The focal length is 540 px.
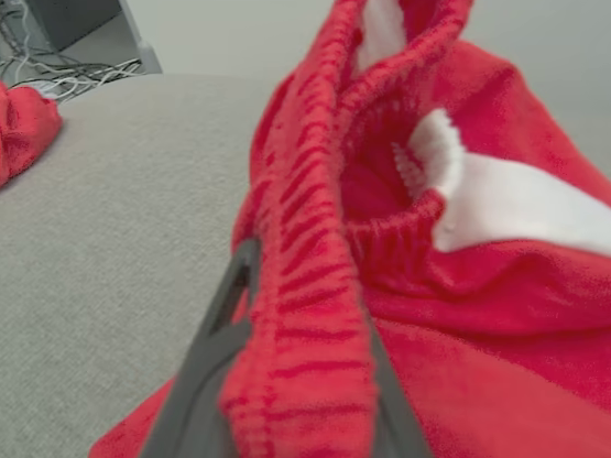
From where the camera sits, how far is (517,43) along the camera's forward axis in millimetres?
582

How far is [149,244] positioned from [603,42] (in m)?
0.488

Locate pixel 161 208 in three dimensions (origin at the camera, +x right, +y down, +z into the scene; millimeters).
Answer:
(-86, -13, 320)

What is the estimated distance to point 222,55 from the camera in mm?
913

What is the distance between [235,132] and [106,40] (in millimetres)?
1639

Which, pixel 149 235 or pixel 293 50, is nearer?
pixel 149 235

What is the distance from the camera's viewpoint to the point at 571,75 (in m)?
0.565

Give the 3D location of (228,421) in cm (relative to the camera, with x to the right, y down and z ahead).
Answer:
(-1.0, 2.4, 6.8)

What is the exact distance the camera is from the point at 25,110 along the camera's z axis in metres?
0.435

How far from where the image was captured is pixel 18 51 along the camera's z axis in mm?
1809

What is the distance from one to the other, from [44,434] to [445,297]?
0.172 meters

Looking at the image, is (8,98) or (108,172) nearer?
(108,172)

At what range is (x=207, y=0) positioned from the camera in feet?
2.810

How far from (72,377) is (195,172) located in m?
0.159

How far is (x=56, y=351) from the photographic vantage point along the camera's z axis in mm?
242

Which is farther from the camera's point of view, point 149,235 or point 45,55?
point 45,55

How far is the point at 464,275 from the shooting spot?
121 mm

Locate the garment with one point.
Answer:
(562, 362)
